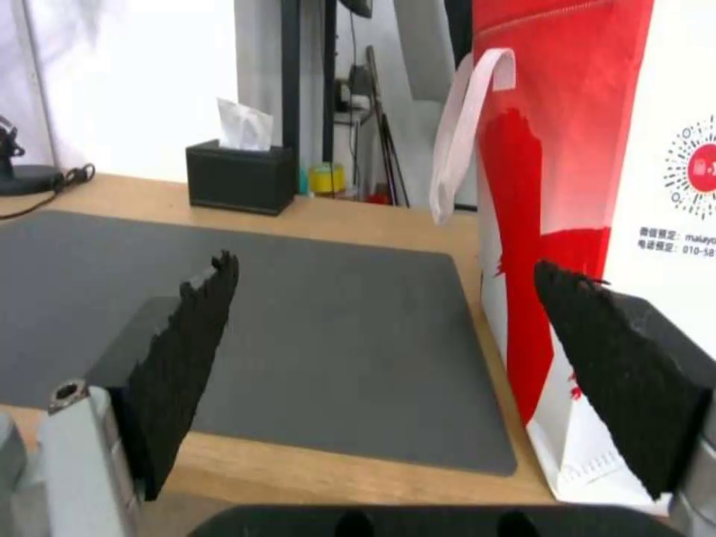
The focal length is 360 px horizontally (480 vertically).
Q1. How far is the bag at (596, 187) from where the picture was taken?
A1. The distance between the lens and the bag at (596, 187) is 23.8 centimeters.

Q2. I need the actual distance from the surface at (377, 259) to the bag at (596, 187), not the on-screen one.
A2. distance from the surface at (377, 259) to the bag at (596, 187) is roughly 40.3 centimeters

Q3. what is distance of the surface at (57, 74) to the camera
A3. The camera sees the surface at (57, 74) at a depth of 91.8 centimeters.

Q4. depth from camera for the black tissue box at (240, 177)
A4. In this image, the depth of the black tissue box at (240, 177) is roughly 75.0 centimeters.

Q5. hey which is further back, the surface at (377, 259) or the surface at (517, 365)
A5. In terms of distance to the camera, between the surface at (377, 259) and the surface at (517, 365) the larger belongs to the surface at (377, 259).

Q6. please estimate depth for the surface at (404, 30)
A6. The range from the camera to the surface at (404, 30) is 195.8 centimeters.

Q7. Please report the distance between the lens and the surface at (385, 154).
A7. The camera sees the surface at (385, 154) at a depth of 281.5 centimeters.

